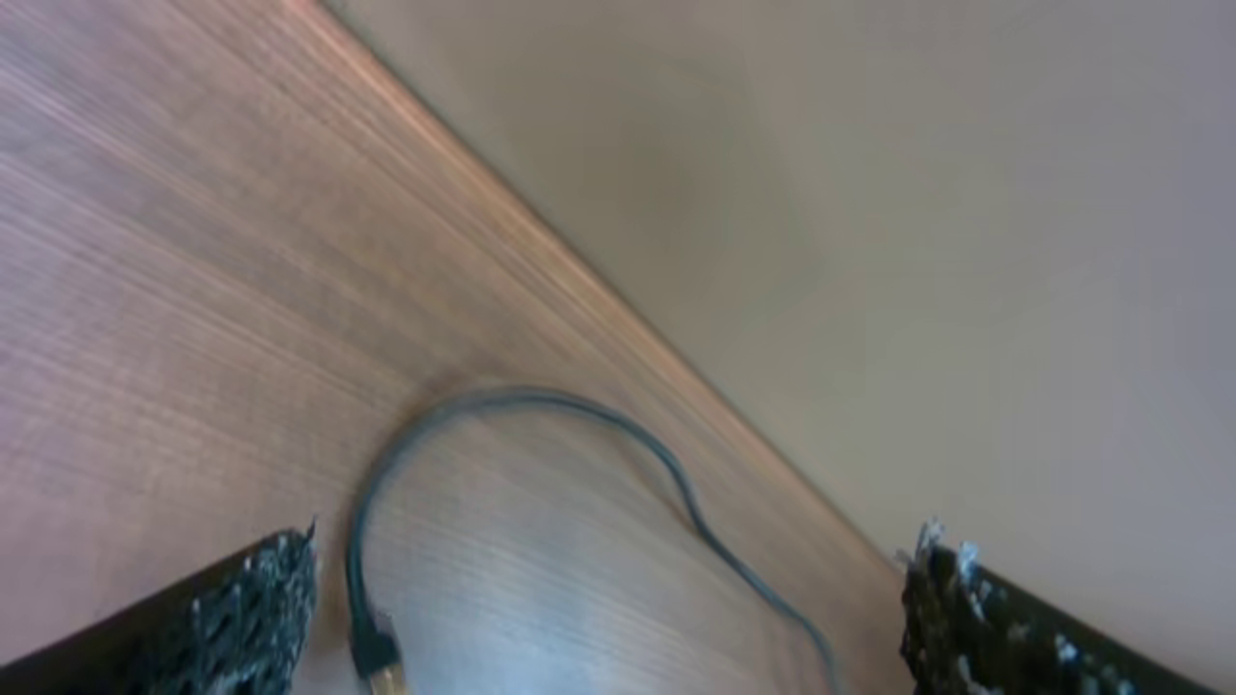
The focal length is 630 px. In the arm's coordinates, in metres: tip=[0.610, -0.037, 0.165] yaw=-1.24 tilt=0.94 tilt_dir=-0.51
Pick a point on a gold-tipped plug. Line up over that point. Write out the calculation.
Gold-tipped plug: pixel (383, 661)
Spot straight below the gripper: (263, 484)
Error right in the picture ≈ 0.040 m
Error up in the picture ≈ -0.065 m
Picture right, in the arm's axes = (cos(yaw), sin(yaw)) = (cos(-1.24), sin(-1.24)) = (0.325, -0.946)
Picture up, in the arm's axes = (-sin(yaw), cos(yaw)) = (0.946, 0.325)
Move = error right * picture right + error up * picture up = 0.040 * (0.325, -0.946) + (-0.065) * (0.946, 0.325) = (-0.048, -0.059) m
New position = tip + move = (0.610, -0.037) + (-0.048, -0.059) = (0.562, -0.096) m
Distance to move = sqrt((-0.048)^2 + (-0.059)^2) = 0.076 m
Lined up before moving (within 0.02 m)? 0.076 >= 0.02, so no
